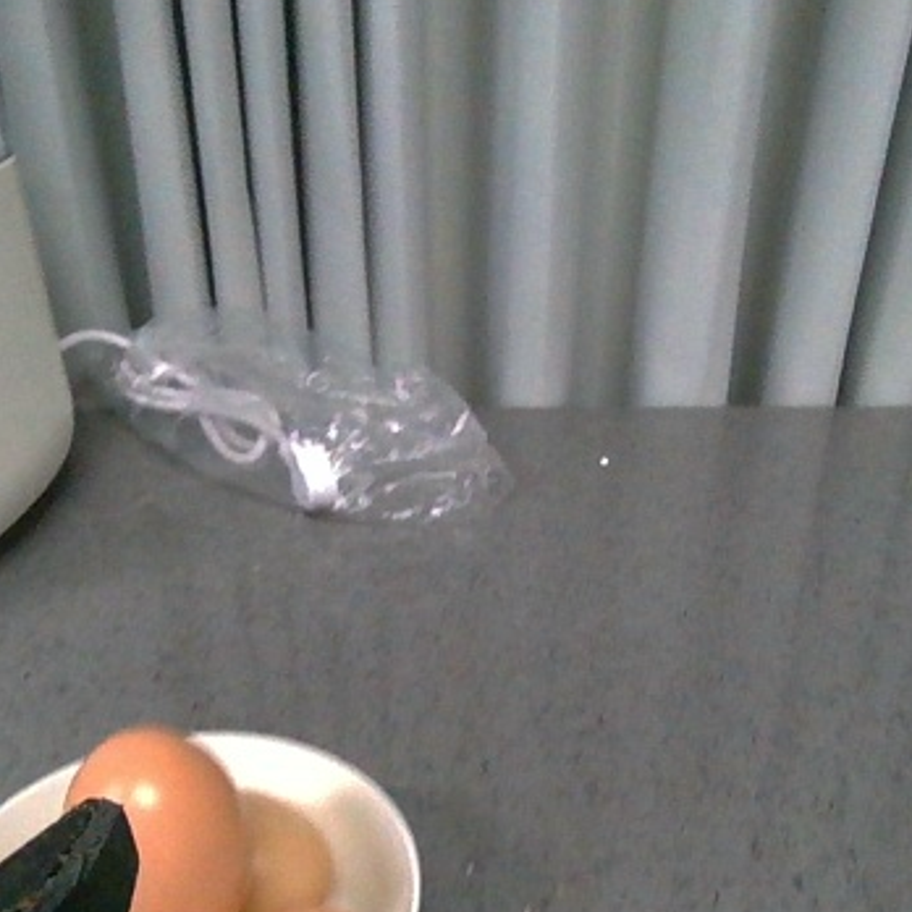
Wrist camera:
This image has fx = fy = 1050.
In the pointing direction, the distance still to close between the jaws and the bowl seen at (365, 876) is 0.126 m.
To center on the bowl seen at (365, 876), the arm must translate left.
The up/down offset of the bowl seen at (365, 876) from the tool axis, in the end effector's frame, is 0.132 m down.
